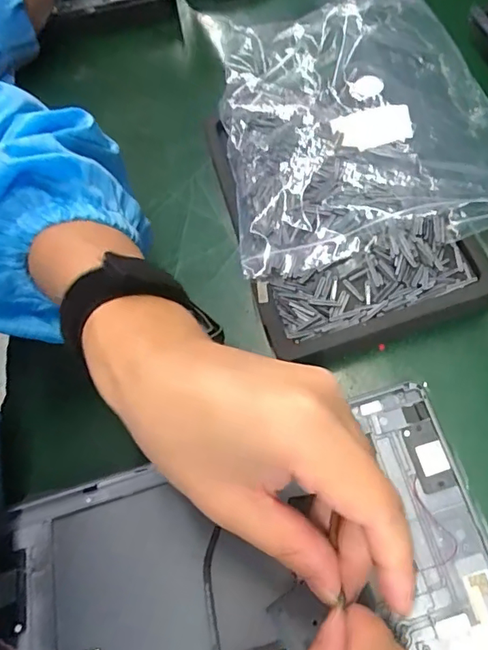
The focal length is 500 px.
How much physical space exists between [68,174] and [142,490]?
0.172m

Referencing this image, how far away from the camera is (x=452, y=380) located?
0.306 m

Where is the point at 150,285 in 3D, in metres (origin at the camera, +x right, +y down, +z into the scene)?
(-0.037, -0.018, 0.233)

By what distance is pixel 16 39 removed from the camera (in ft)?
1.640

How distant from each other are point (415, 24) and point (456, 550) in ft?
1.445

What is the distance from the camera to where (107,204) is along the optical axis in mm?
282

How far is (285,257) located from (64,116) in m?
0.151

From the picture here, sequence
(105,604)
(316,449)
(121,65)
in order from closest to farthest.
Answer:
1. (316,449)
2. (105,604)
3. (121,65)

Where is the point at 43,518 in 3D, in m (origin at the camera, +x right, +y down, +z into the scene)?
(-0.103, 0.106, 0.297)

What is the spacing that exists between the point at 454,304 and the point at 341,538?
0.182 m

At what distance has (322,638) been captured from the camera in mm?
169

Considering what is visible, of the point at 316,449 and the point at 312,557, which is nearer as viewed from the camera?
the point at 316,449

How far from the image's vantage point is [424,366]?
313 millimetres

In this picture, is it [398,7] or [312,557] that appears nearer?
[312,557]

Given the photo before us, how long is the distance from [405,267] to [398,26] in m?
0.275

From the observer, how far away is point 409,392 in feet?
0.913

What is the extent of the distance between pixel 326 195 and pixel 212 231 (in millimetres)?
96

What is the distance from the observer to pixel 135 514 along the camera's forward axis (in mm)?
292

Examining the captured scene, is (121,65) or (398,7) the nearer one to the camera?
(398,7)

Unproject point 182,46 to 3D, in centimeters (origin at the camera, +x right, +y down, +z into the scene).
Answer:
(-5.3, -28.6, 53.7)

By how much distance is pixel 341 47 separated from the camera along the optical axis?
0.442m

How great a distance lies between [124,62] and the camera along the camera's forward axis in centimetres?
54.5

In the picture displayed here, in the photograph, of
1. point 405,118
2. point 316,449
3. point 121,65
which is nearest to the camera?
point 316,449
